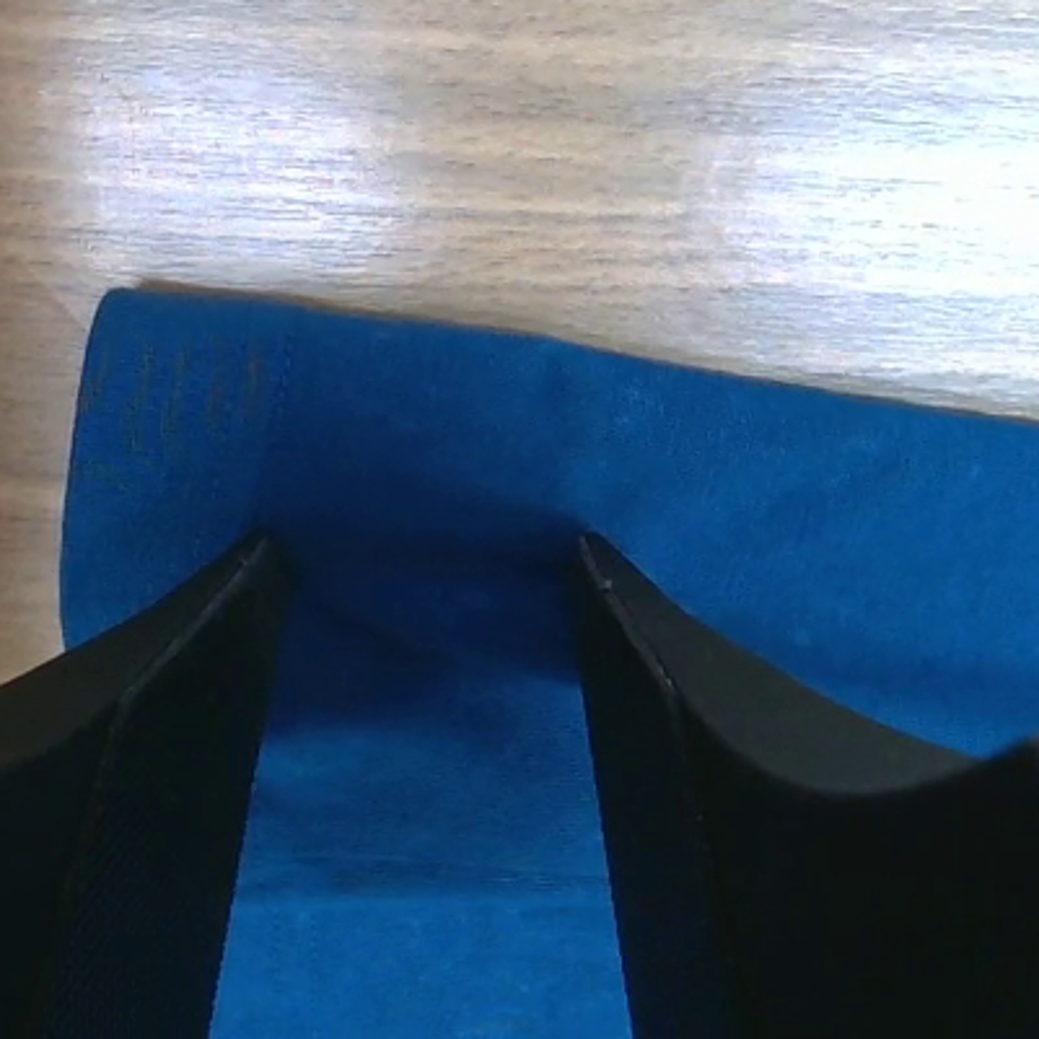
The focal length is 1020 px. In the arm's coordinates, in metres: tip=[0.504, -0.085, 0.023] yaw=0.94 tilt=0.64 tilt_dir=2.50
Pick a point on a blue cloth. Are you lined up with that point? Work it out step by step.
Blue cloth: at (988, 584)
Where the gripper would land if lowered straight down: (419, 552)
Error right in the picture ≈ 0.086 m
Error up in the picture ≈ -0.005 m
Picture right, in the arm's axes = (cos(yaw), sin(yaw)) = (cos(0.94), sin(0.94)) = (0.590, 0.808)
Picture up, in the arm's axes = (-sin(yaw), cos(yaw)) = (-0.808, 0.590)
Move = error right × picture right + error up × picture up = 0.086 × (0.590, 0.808) + (-0.005) × (-0.808, 0.590) = (0.055, 0.067) m
Target = tip + move = (0.504, -0.085) + (0.055, 0.067) = (0.559, -0.018) m
Distance to move = √(0.055² + 0.067²) = 0.087 m
Lined up (within 0.02 m)? 0.087 ≥ 0.02, so no
